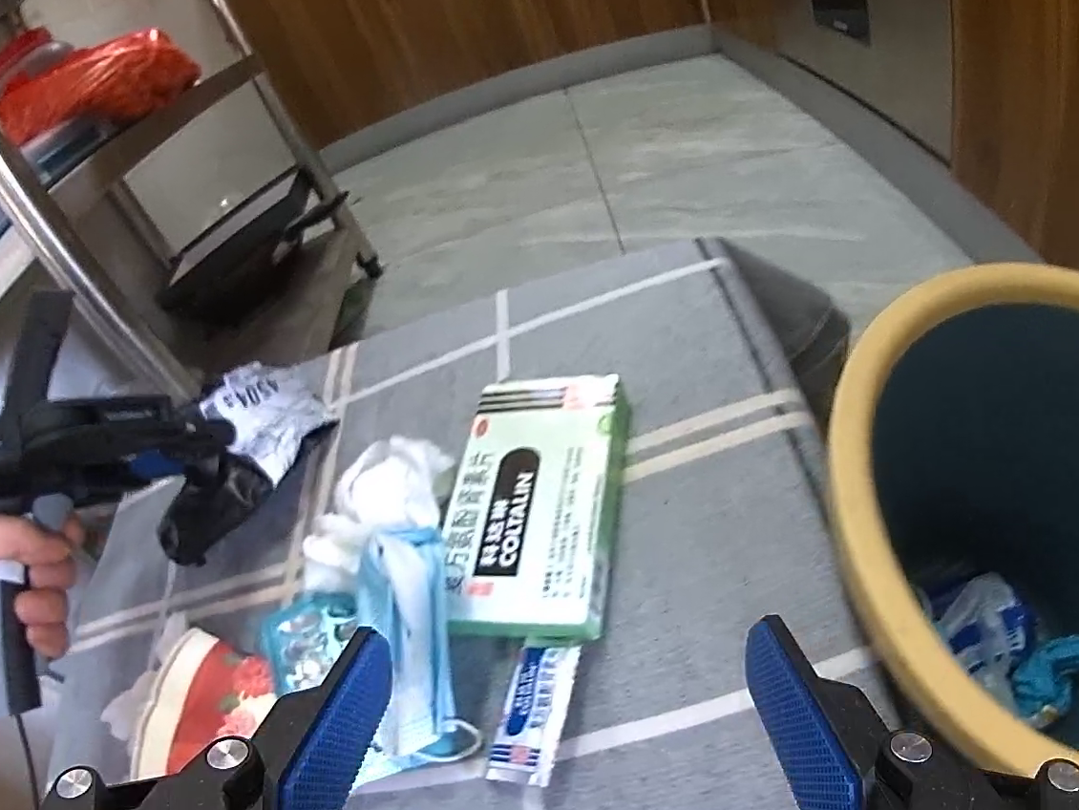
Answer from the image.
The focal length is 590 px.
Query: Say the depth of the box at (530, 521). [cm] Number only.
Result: 24.0
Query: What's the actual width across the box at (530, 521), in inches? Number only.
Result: 2.9
